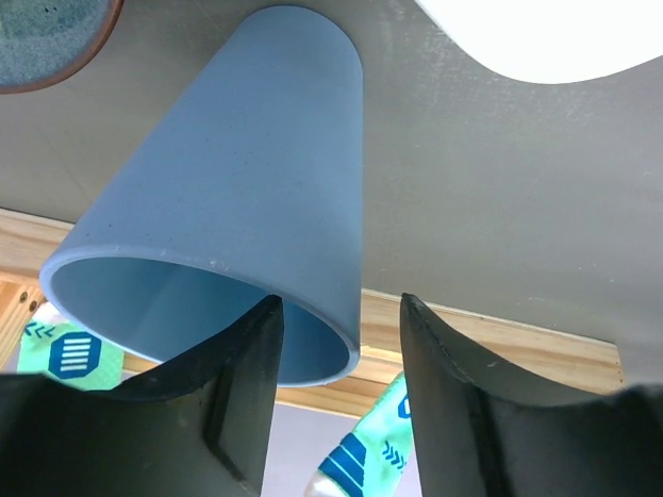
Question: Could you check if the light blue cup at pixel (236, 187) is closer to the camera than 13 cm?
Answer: yep

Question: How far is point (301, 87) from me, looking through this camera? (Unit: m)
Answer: 0.129 m or so.

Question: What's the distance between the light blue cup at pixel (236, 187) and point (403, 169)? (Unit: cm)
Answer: 14.6 cm or so.

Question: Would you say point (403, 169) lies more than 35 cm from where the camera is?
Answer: nope

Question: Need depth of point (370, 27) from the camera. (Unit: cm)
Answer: Point (370, 27) sits about 16.6 cm away.

